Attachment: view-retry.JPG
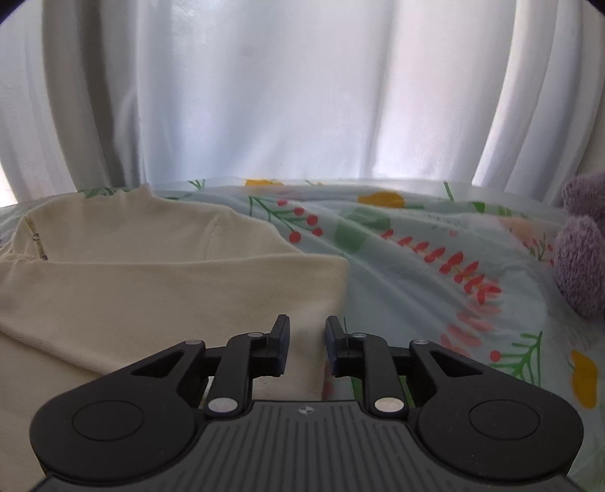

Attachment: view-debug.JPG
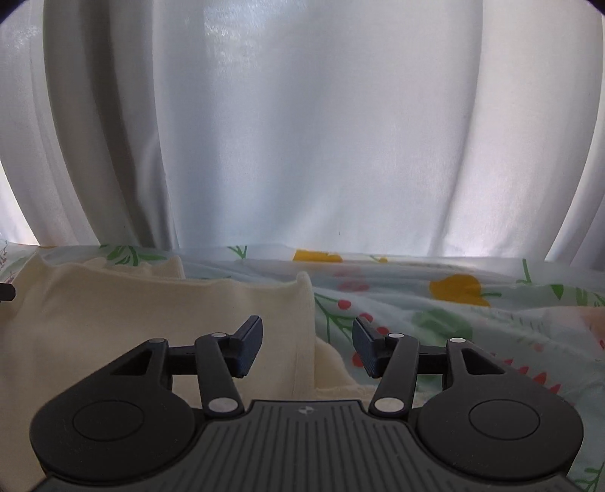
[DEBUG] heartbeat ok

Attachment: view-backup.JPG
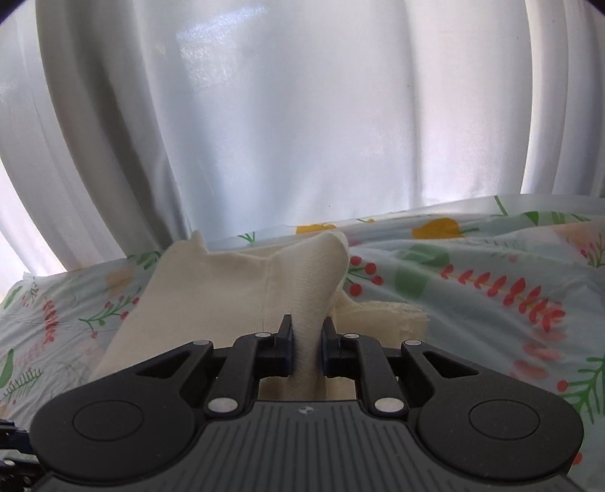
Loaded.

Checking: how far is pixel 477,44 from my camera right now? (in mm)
Maybe 214 mm.

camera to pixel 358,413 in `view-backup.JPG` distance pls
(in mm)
It's roughly 54 mm from the lens.

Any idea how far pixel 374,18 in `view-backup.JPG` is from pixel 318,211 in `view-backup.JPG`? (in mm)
271 mm

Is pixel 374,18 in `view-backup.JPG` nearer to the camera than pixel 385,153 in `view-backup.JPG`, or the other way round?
The nearer one is pixel 374,18 in `view-backup.JPG`.

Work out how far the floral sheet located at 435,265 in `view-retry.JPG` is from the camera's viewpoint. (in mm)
236 mm, roughly.

